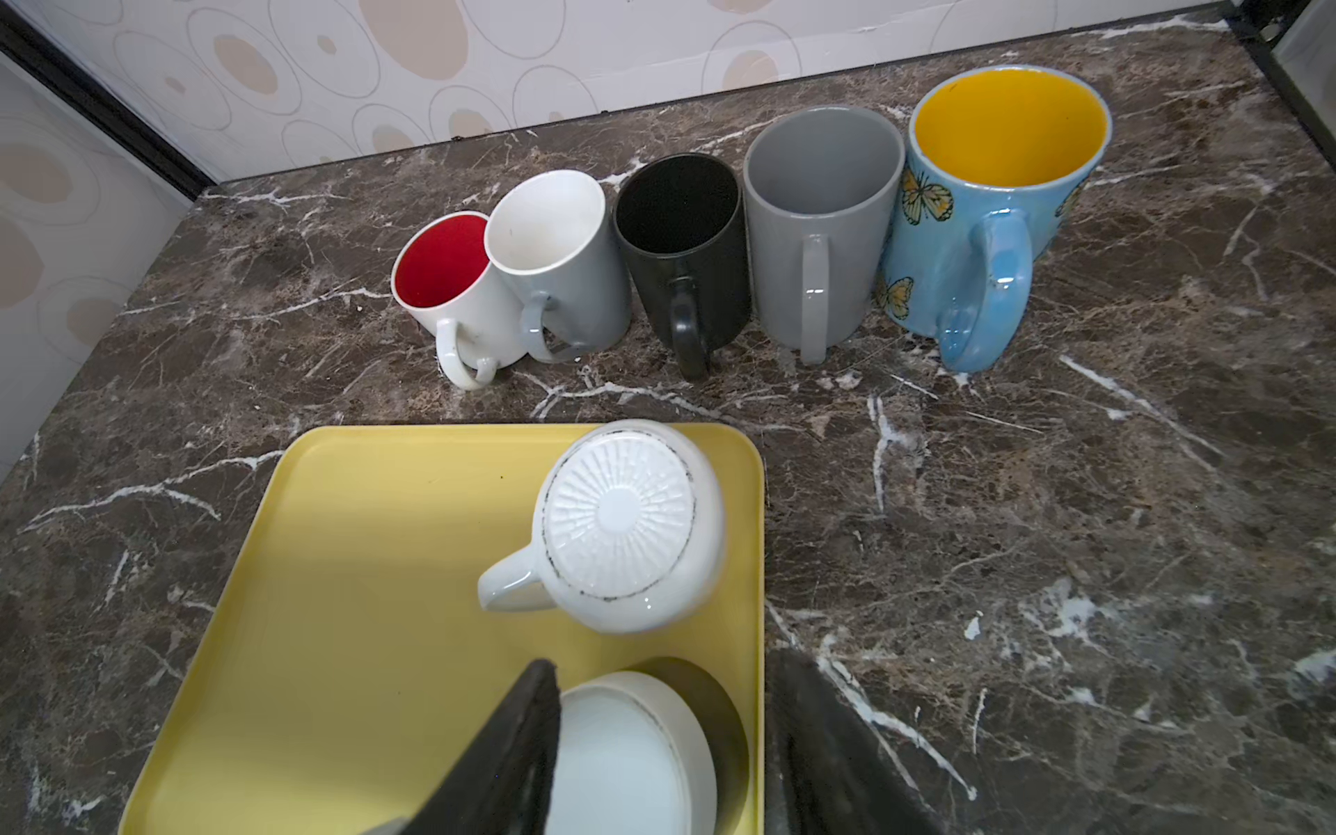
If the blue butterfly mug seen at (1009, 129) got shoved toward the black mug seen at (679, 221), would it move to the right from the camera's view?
no
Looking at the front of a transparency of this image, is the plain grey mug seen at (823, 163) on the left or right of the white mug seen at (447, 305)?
right
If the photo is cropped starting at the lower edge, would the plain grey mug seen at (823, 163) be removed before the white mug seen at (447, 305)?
no
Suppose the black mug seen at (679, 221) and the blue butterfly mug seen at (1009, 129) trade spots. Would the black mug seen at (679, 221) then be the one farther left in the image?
no
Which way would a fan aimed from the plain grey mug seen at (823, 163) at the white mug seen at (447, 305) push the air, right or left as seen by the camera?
left
